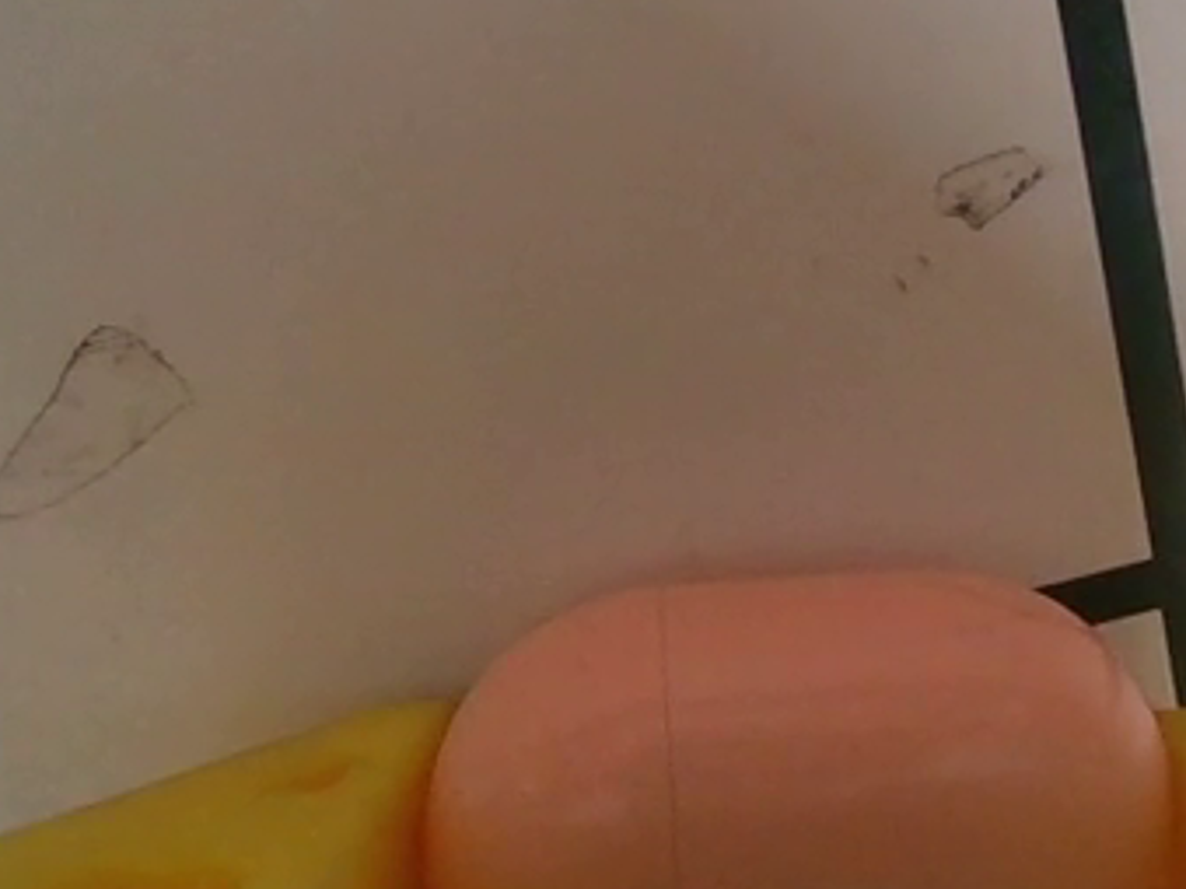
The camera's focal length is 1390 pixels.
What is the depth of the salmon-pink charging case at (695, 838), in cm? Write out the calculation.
Actual size ~ 4.2 cm
Opposite edges: (428, 838), (1163, 838)
Apparent size = 1163 - 428 = 735 px
Distance = focal length * actual size / apparent size = 1390 * 4.2 / 735 = 7.9 cm
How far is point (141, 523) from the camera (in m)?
0.086
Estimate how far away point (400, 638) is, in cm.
9.0
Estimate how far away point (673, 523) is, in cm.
8.9
